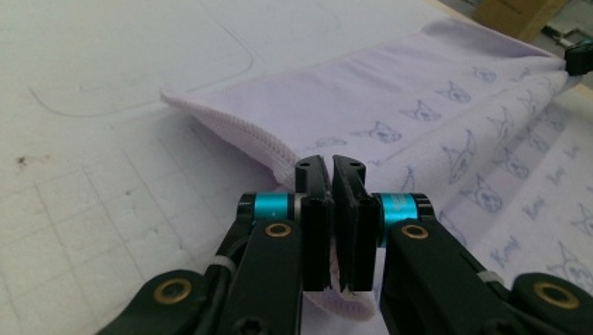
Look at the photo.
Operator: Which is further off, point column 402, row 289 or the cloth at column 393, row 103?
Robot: cloth at column 393, row 103
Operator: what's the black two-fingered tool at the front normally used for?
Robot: gripping and picking things up
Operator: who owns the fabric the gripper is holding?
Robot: i can't tell who owns it from the photo.
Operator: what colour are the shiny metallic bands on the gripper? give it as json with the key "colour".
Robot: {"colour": "teal"}
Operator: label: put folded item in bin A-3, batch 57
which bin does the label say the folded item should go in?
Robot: the label says it should go in bin A-3.
